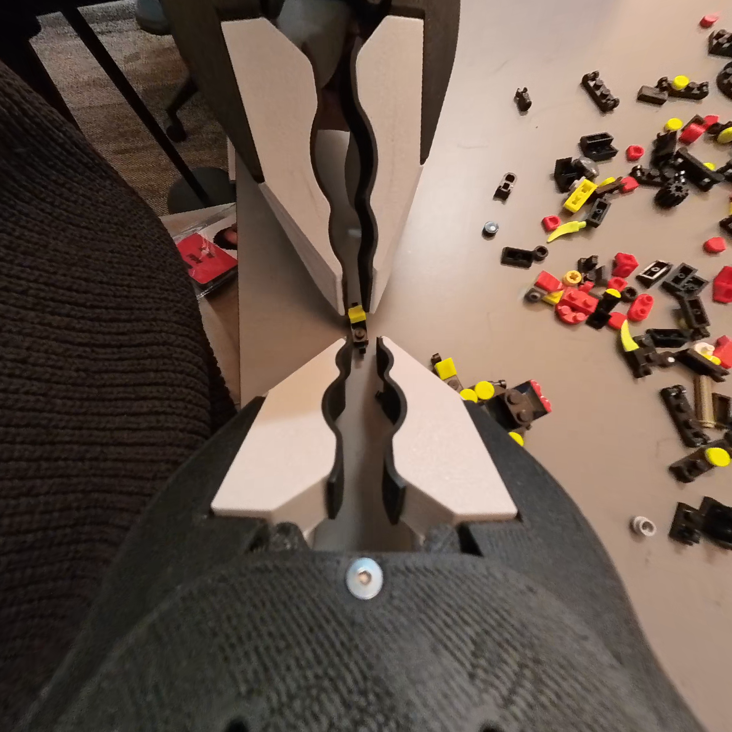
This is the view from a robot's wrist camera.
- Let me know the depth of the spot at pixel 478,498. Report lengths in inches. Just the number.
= 2.6
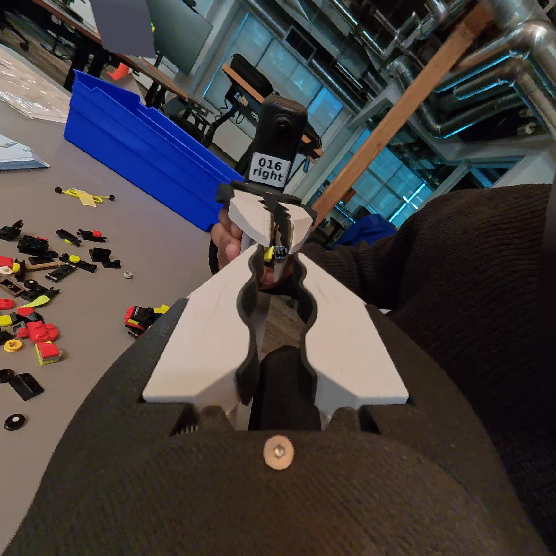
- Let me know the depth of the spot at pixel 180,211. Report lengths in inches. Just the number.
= 19.2
